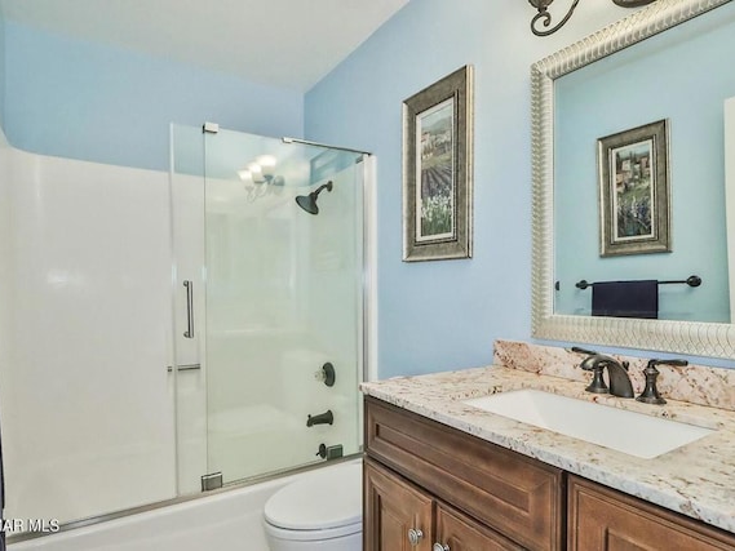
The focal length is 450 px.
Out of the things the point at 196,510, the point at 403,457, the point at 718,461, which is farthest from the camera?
the point at 196,510

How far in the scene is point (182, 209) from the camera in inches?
95.0

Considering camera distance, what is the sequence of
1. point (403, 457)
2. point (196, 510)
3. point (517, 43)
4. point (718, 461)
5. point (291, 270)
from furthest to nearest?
point (291, 270) > point (196, 510) > point (517, 43) > point (403, 457) > point (718, 461)

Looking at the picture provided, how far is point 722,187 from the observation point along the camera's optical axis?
1.02 meters

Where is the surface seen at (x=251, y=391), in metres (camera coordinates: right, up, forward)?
(-0.59, -0.59, 2.30)

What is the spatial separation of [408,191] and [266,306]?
95 centimetres

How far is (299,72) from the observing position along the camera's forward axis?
105 inches

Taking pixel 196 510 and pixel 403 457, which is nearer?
pixel 403 457

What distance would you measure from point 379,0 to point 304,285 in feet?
4.60

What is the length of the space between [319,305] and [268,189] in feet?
2.19

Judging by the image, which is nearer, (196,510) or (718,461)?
(718,461)

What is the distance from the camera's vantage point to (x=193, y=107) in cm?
264

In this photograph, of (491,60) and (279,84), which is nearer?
(491,60)

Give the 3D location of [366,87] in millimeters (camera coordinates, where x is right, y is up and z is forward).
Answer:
(-5, 966, 2292)

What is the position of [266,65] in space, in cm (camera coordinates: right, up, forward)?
(-58, 121, 259)

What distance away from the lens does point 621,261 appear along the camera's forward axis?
4.00 feet

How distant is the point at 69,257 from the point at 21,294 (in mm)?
264

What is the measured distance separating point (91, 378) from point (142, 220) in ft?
2.82

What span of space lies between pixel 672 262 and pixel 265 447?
74.6 inches

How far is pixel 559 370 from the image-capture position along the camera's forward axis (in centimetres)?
132

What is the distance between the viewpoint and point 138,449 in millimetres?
2396

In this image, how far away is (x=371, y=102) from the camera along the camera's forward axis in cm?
225

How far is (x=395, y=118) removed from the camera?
6.80 ft
